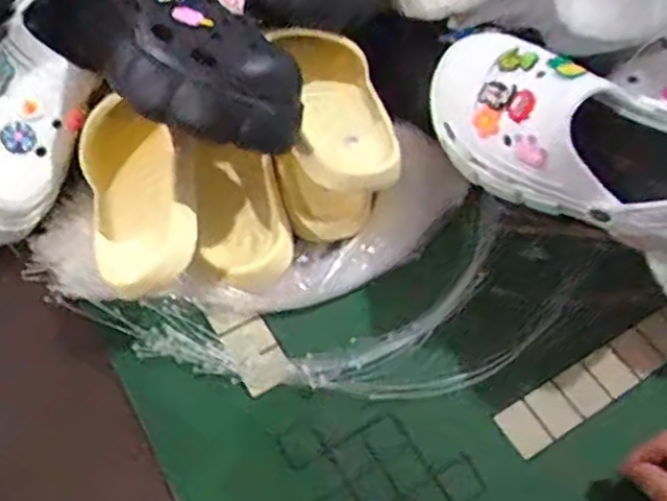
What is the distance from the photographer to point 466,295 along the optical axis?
605 millimetres

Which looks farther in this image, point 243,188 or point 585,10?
point 243,188

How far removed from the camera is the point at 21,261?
1.962ft

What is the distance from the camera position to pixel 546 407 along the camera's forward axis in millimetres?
535

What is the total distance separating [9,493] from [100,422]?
7.5cm

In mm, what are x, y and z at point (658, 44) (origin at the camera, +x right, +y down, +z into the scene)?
(268, -170, 557)

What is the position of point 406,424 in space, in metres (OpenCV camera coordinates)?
(0.056, 0.133, 0.526)

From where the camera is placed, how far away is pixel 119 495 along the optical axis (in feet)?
1.655

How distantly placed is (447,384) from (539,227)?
0.607ft

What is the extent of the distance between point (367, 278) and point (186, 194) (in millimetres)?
169

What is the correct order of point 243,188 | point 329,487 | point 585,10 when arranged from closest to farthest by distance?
point 329,487, point 585,10, point 243,188

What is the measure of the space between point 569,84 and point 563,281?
220 millimetres

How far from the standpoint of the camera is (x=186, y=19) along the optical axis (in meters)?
0.509

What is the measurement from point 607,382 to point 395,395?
0.570 ft

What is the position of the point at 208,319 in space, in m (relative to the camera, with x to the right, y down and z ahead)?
(-0.104, 0.058, 0.579)

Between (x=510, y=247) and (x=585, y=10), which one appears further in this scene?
(x=510, y=247)

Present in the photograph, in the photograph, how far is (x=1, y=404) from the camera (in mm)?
532

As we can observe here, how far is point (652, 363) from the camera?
554mm

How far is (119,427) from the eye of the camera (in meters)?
0.529

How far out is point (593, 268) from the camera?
0.612m

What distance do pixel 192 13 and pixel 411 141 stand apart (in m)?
0.215

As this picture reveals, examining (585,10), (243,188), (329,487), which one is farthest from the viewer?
(243,188)

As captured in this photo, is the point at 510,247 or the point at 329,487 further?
the point at 510,247
